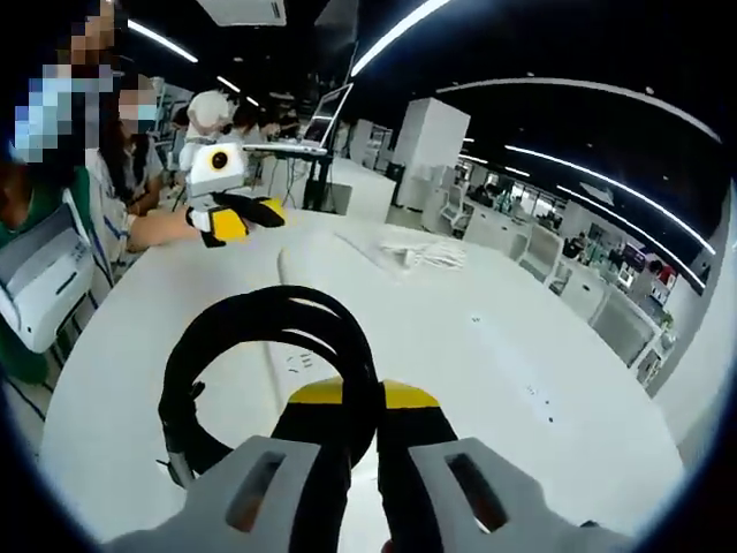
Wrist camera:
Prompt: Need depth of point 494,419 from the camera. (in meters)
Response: About 0.223m.

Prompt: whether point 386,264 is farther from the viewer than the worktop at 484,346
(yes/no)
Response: Yes.

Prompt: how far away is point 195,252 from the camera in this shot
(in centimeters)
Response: About 35.3cm.

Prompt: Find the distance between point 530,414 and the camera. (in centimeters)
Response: About 23.3cm.

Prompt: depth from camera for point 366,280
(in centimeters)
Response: About 43.4cm.

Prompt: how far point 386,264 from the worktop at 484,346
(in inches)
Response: About 10.2in.

